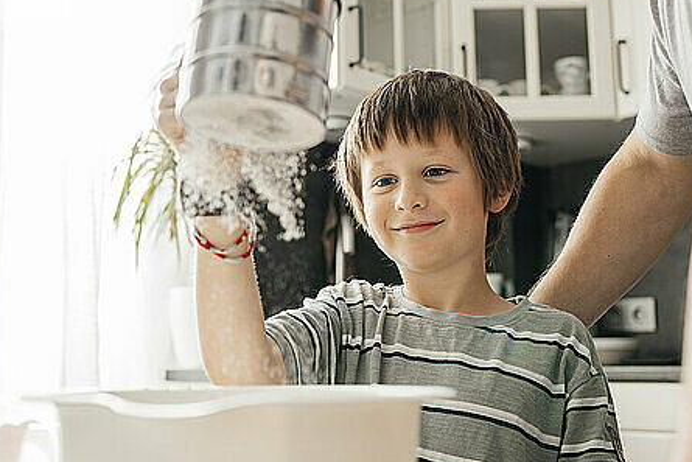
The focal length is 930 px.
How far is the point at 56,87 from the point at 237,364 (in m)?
1.29

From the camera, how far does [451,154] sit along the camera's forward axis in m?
0.92

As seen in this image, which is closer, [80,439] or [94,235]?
[80,439]

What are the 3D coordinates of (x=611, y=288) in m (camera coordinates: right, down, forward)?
(0.30, 0.07, 1.06)

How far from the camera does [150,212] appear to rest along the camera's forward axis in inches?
81.6

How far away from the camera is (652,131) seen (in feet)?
3.30

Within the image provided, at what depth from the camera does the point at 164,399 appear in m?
0.56

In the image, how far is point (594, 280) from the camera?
1.06 m

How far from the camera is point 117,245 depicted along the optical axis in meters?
2.04

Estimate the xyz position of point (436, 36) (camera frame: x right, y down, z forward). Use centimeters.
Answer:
(23, -49, 235)

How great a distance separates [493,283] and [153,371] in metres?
1.00

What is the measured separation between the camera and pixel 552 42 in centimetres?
242

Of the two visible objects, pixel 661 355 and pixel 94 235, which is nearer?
pixel 94 235

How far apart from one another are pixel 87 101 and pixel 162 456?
162 cm

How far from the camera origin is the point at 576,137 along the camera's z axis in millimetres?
2530

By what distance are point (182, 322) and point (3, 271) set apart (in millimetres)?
412

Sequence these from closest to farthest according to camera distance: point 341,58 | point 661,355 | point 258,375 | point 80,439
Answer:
1. point 80,439
2. point 258,375
3. point 341,58
4. point 661,355

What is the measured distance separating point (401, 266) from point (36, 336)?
1110mm

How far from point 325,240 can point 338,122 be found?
1.11 ft

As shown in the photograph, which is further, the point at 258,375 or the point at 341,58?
the point at 341,58

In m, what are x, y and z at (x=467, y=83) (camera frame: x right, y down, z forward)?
(0.13, -0.15, 0.97)

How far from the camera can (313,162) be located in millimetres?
2476

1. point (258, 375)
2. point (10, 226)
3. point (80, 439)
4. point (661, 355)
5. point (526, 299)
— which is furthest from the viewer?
point (661, 355)
